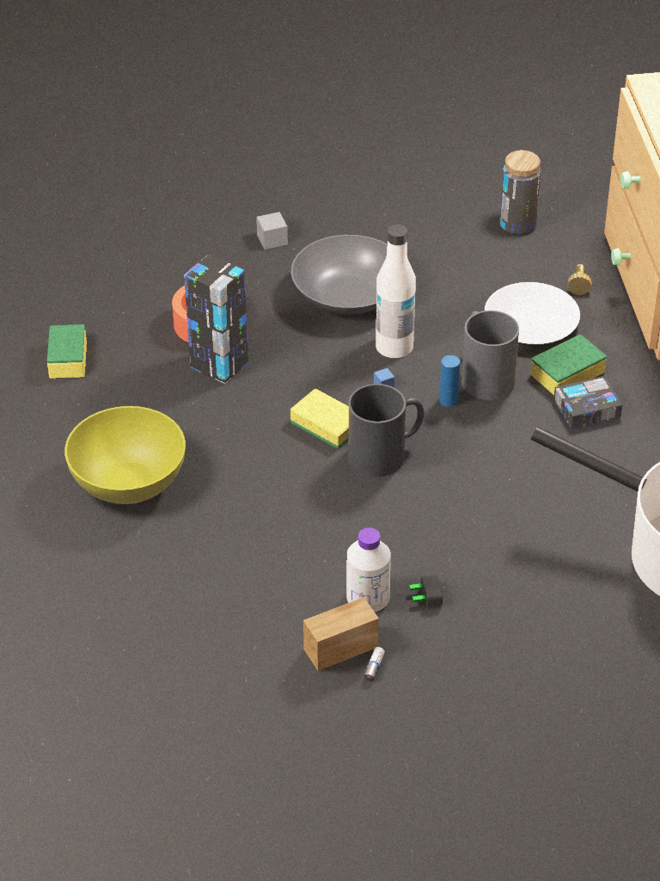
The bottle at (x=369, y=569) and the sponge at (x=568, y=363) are 0.58 m apart.
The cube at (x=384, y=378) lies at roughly 3.13 m from the camera.
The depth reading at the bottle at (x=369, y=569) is 2.75 m.
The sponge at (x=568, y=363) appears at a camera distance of 3.13 m.
